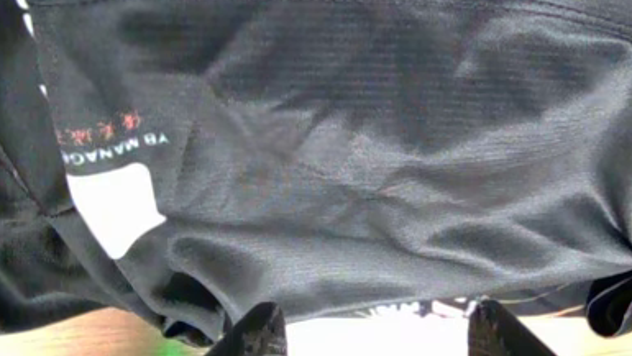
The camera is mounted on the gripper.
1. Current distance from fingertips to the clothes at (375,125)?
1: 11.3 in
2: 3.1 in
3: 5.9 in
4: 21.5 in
2: 3.1 in
